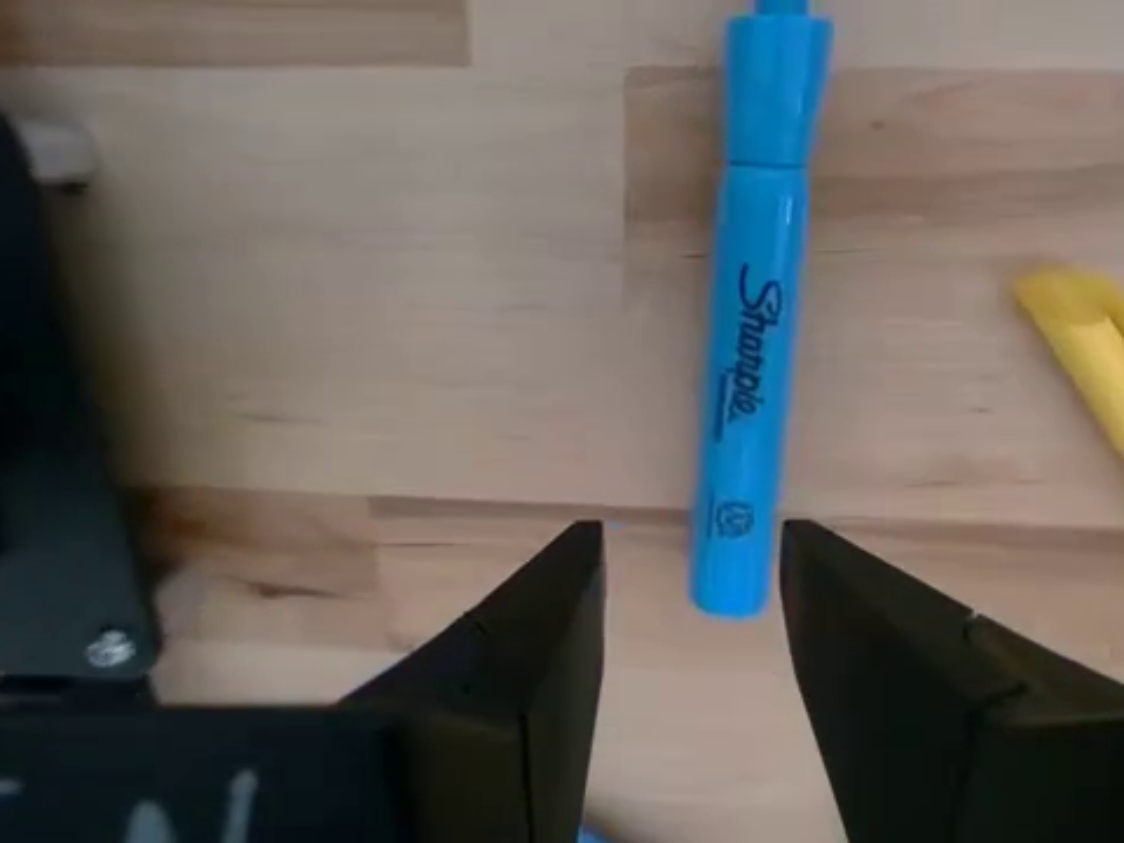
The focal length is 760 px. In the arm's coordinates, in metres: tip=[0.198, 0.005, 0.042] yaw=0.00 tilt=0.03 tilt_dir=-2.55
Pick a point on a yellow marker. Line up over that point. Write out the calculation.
Yellow marker: pixel (1104, 336)
Spot straight below the gripper: (682, 419)
Error right in the picture ≈ 0.080 m
Error up in the picture ≈ 0.021 m
Picture right, in the arm's axes = (cos(yaw), sin(yaw)) = (cos(0.00), sin(0.00)) = (1.000, 0.000)
Picture up, in the arm's axes = (-sin(yaw), cos(yaw)) = (0.000, 1.000)
Move = error right × picture right + error up × picture up = 0.080 × (1.000, 0.000) + 0.021 × (0.000, 1.000) = (0.080, 0.021) m
New position = tip + move = (0.198, 0.005) + (0.080, 0.021) = (0.278, 0.026) m
Distance to move = √(0.080² + 0.021²) = 0.083 m
Lined up to begin with (within 0.02 m)? 0.083 ≥ 0.02, so no
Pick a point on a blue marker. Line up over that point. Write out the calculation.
Blue marker: pixel (755, 230)
Spot straight below the gripper: (682, 419)
Error right in the picture ≈ 0.011 m
Error up in the picture ≈ 0.042 m
Picture right, in the arm's axes = (cos(yaw), sin(yaw)) = (cos(0.00), sin(0.00)) = (1.000, 0.000)
Picture up, in the arm's axes = (-sin(yaw), cos(yaw)) = (0.000, 1.000)
Move = error right × picture right + error up × picture up = 0.011 × (1.000, 0.000) + 0.042 × (0.000, 1.000) = (0.011, 0.042) m
New position = tip + move = (0.198, 0.005) + (0.011, 0.042) = (0.209, 0.047) m
Distance to move = √(0.011² + 0.042²) = 0.043 m
Lined up to begin with (within 0.02 m)? 0.043 ≥ 0.02, so no
